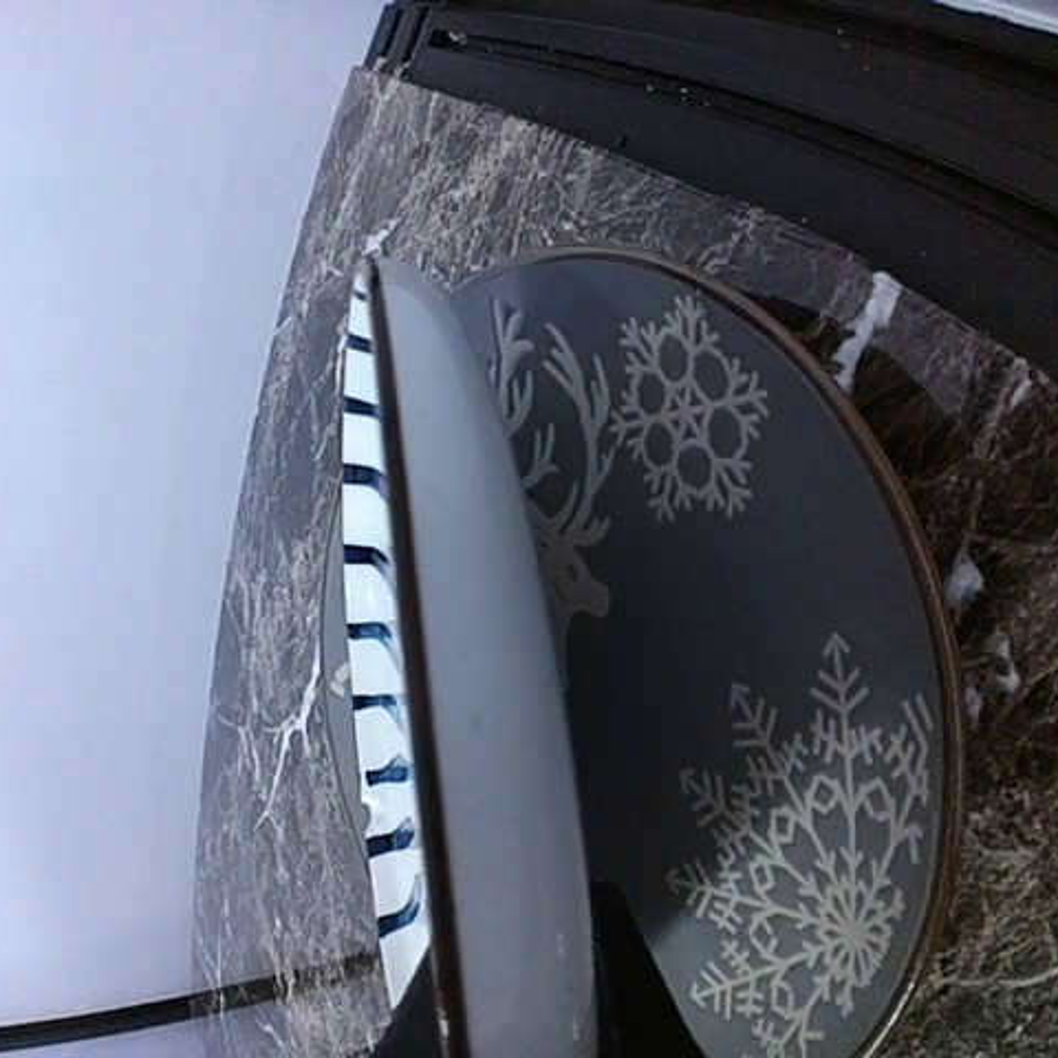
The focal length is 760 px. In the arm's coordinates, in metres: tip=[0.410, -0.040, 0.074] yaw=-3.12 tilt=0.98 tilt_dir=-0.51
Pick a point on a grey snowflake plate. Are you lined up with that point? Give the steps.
Grey snowflake plate: at (776, 660)
Where the gripper would land if it went straight down: (766, 815)
Offset right in the image: about 0.001 m
Offset up in the image: about 0.030 m
Image right, in the arm's axes = (cos(yaw), sin(yaw)) = (cos(-3.12), sin(-3.12)) = (-1.000, -0.022)
Image up, in the arm's axes = (-sin(yaw), cos(yaw)) = (0.022, -1.000)
Move = offset right * image right + offset up * image up = 0.001 * (-1.000, -0.022) + 0.030 * (0.022, -1.000) = (0.000, -0.030) m
New position = tip + move = (0.410, -0.040) + (0.000, -0.030) = (0.410, -0.070) m
Length of the move = sqrt(0.000^2 + (-0.030)^2) = 0.030 m
Lined up (within 0.02 m)? 0.030 >= 0.02, so no
